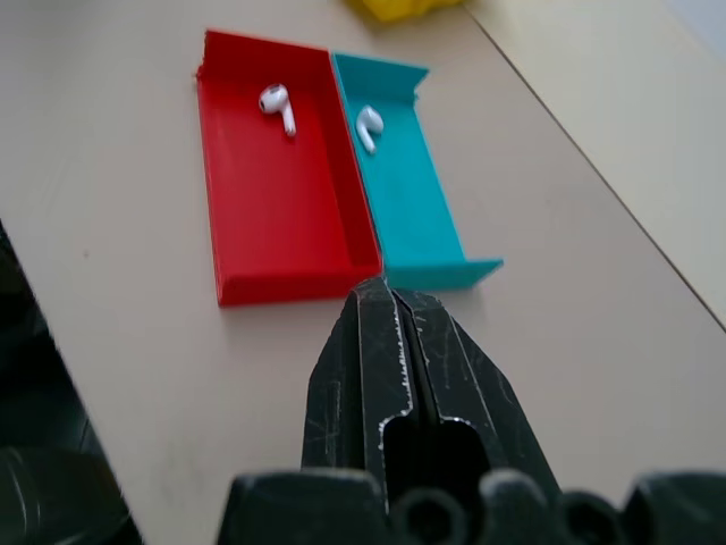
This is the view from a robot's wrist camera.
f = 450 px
Keeping the red tray at (x=293, y=235) where it is, which way must the adjoining blue tray at (x=412, y=235) be moved to reach it, right or left?
left
Does the width of the red tray at (x=293, y=235) fall short of 6 centimeters? Write 1 for yes and 0 for no.
0
